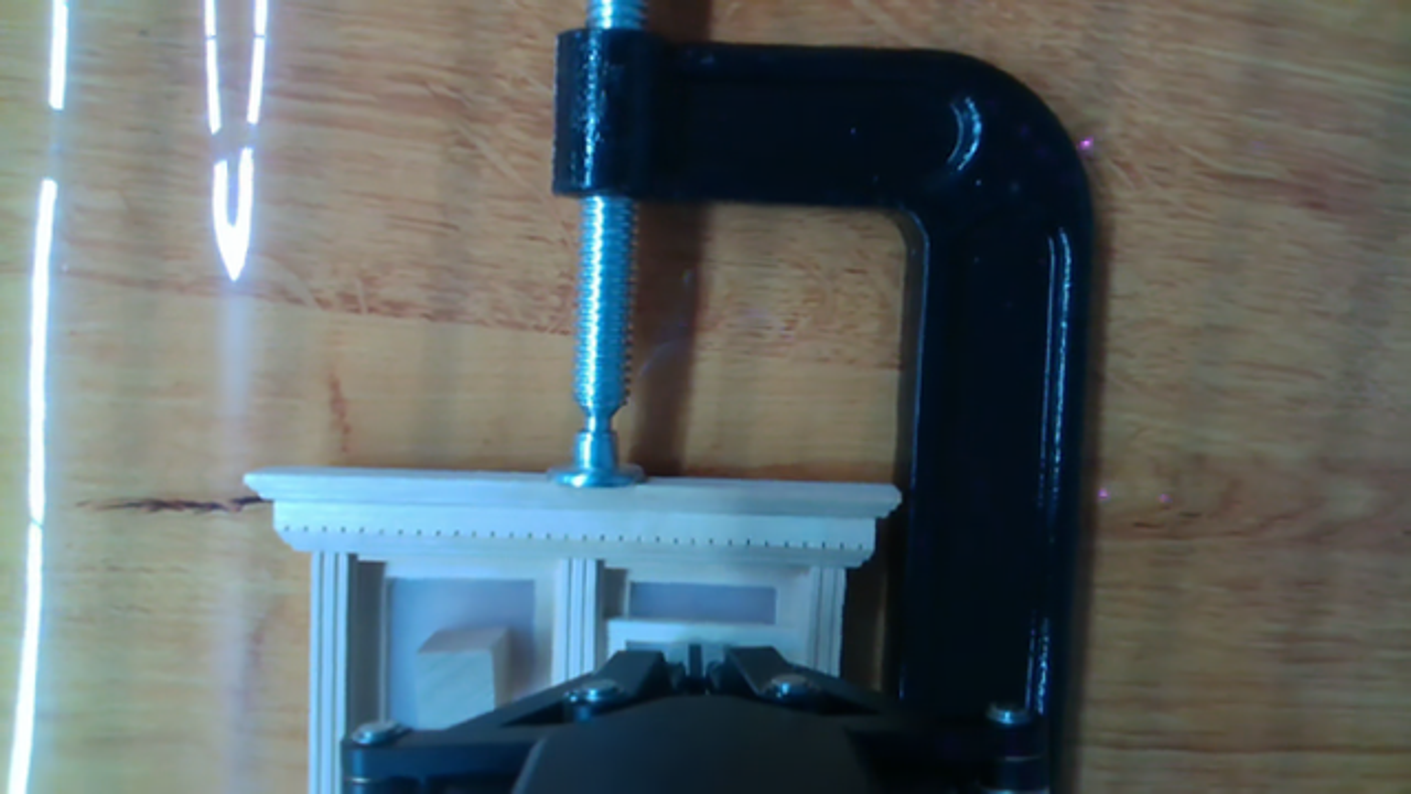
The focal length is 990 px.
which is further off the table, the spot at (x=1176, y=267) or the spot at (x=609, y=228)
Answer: the spot at (x=609, y=228)
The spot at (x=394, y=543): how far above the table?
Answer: 1.7 cm
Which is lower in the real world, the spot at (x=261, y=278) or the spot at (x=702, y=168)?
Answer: the spot at (x=261, y=278)
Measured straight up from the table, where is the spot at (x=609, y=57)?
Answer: 3.0 cm
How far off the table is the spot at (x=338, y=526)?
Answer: 1.9 cm
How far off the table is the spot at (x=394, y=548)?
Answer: 1.5 cm
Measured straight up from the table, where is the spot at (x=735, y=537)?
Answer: 1.9 cm
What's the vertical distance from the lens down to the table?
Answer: 26.4 cm
